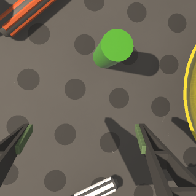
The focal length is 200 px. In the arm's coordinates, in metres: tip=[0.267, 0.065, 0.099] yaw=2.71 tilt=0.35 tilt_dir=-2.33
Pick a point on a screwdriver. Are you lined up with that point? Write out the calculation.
Screwdriver: at (33, 3)
Where the gripper would land: (80, 107)
Offset right in the picture ≈ -0.046 m
Offset up in the picture ≈ 0.101 m
Picture right, in the arm's axes = (cos(yaw), sin(yaw)) = (cos(2.71), sin(2.71)) = (-0.908, 0.418)
Picture up, in the arm's axes = (-sin(yaw), cos(yaw)) = (-0.418, -0.908)
Move = offset right × picture right + offset up × picture up = -0.046 × (-0.908, 0.418) + 0.101 × (-0.418, -0.908) = (0.000, -0.111) m
Target = tip + move = (0.267, 0.065) + (0.000, -0.111) = (0.267, -0.046) m
Length of the move = √(0.000² + (-0.111)²) = 0.111 m
Lined up (within 0.02 m)? 0.111 ≥ 0.02, so no
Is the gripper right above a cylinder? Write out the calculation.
Cylinder: at (113, 49)
Where the gripper would land: (80, 107)
Offset right in the picture ≈ 0.022 m
Offset up in the picture ≈ 0.052 m
Picture right, in the arm's axes = (cos(yaw), sin(yaw)) = (cos(2.71), sin(2.71)) = (-0.908, 0.418)
Picture up, in the arm's axes = (-sin(yaw), cos(yaw)) = (-0.418, -0.908)
Move = offset right × picture right + offset up × picture up = 0.022 × (-0.908, 0.418) + 0.052 × (-0.418, -0.908) = (-0.042, -0.038) m
Target = tip + move = (0.267, 0.065) + (-0.042, -0.038) = (0.225, 0.027) m
Length of the move = √((-0.042)² + (-0.038)²) = 0.057 m
Lined up (within 0.02 m)? 0.057 ≥ 0.02, so no
